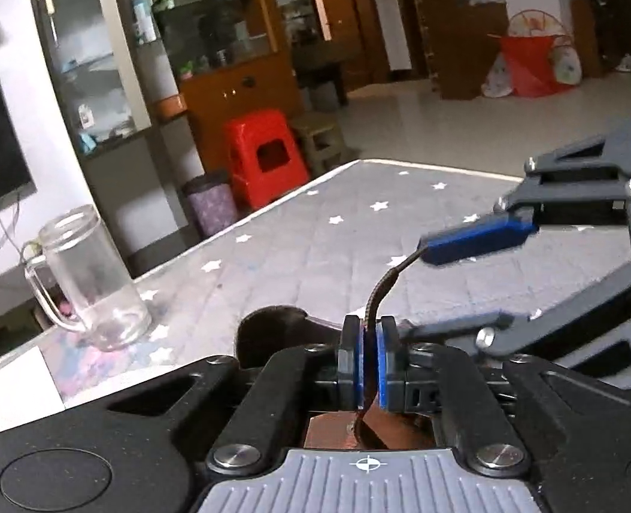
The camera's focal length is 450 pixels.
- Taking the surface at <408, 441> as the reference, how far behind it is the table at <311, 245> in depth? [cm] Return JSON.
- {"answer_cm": 34.7}
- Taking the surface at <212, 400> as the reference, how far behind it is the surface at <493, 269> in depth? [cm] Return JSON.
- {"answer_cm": 29.0}
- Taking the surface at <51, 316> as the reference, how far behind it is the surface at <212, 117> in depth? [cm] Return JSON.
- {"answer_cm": 179.9}
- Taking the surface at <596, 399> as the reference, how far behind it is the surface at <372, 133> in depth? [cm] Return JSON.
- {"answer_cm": 311.3}
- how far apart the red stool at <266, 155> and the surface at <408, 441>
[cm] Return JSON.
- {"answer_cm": 216.2}
